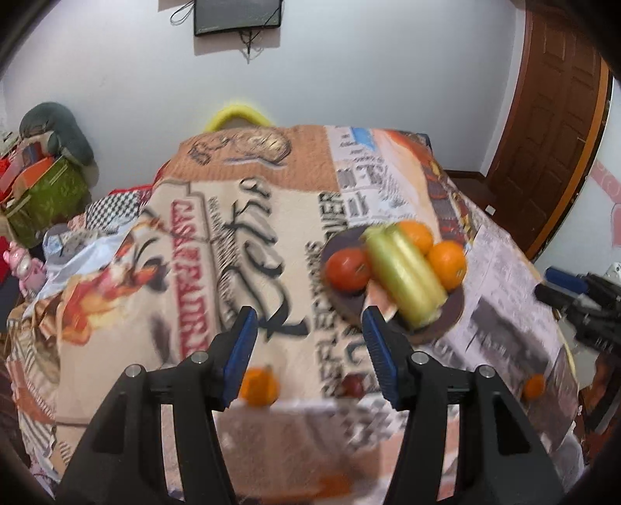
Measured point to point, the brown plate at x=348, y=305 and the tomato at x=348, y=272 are 34 millimeters apart.
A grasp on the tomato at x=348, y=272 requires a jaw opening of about 46 millimeters.
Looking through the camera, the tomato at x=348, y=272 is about 236 millimeters away.
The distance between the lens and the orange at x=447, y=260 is 247 millimeters.
